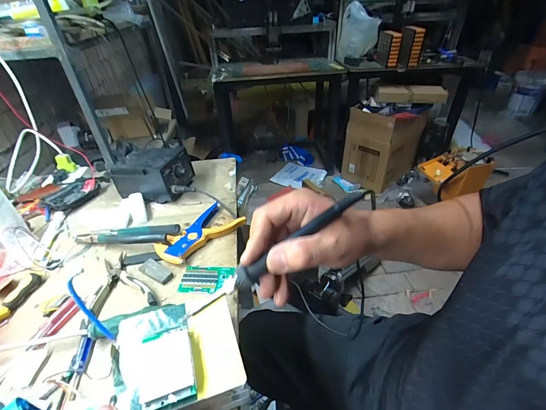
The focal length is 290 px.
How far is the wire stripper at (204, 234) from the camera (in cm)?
56.1
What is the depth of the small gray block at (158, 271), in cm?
49.2
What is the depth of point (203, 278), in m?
0.478
